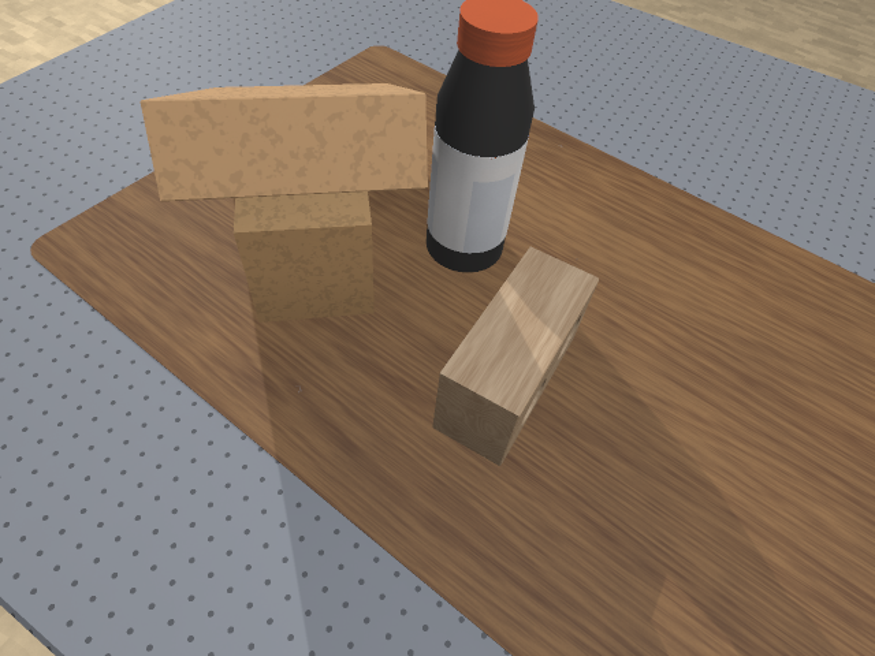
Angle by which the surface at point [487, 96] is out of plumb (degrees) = 18
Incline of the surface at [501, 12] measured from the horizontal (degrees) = 0
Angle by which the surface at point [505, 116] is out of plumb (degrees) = 18
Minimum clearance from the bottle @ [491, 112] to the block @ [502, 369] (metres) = 0.029
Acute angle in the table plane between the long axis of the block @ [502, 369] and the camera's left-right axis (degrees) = 59
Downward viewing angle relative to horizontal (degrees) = 54
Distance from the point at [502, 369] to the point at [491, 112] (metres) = 0.104
